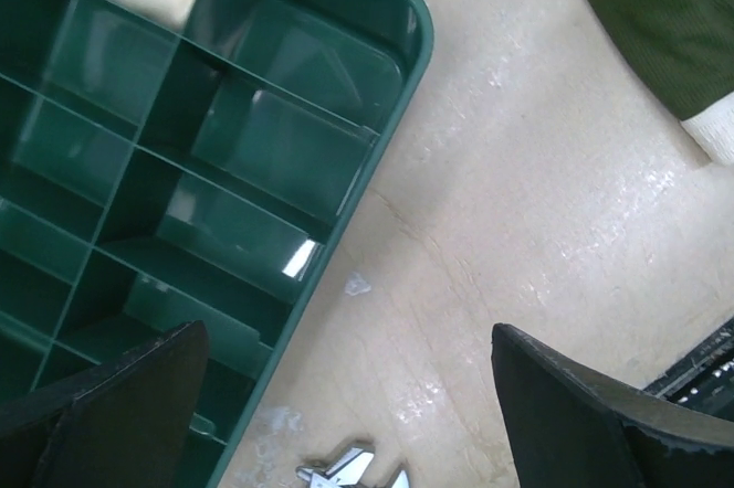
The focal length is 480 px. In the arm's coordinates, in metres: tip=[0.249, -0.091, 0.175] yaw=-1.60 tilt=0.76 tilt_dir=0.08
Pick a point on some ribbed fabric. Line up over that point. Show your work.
Ribbed fabric: pixel (701, 36)
Spot straight below the gripper: (385, 267)
Gap right in the image ~ 0.175 m
Gap up in the image ~ 0.134 m
Image right, in the arm's axes = (cos(yaw), sin(yaw)) = (cos(-1.60), sin(-1.60)) = (-0.029, -1.000)
Image up, in the arm's axes = (-sin(yaw), cos(yaw)) = (1.000, -0.029)
Move = gap right * image right + gap up * image up = 0.175 * (-0.029, -1.000) + 0.134 * (1.000, -0.029) = (0.129, -0.179) m
New position = tip + move = (0.249, -0.091) + (0.129, -0.179) = (0.378, -0.270) m
Distance to move = sqrt(0.129**2 + (-0.179)**2) = 0.221 m
Lined up before moving (within 0.02 m)? 0.221 >= 0.02, so no
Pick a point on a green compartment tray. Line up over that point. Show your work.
Green compartment tray: pixel (138, 158)
Spot straight below the gripper: (385, 267)
Gap right in the image ~ -0.128 m
Gap up in the image ~ 0.064 m
Image right, in the arm's axes = (cos(yaw), sin(yaw)) = (cos(-1.60), sin(-1.60)) = (-0.029, -1.000)
Image up, in the arm's axes = (-sin(yaw), cos(yaw)) = (1.000, -0.029)
Move = gap right * image right + gap up * image up = -0.128 * (-0.029, -1.000) + 0.064 * (1.000, -0.029) = (0.068, 0.126) m
New position = tip + move = (0.249, -0.091) + (0.068, 0.126) = (0.317, 0.035) m
Distance to move = sqrt(0.068**2 + 0.126**2) = 0.143 m
Lined up before moving (within 0.02 m)? 0.143 >= 0.02, so no
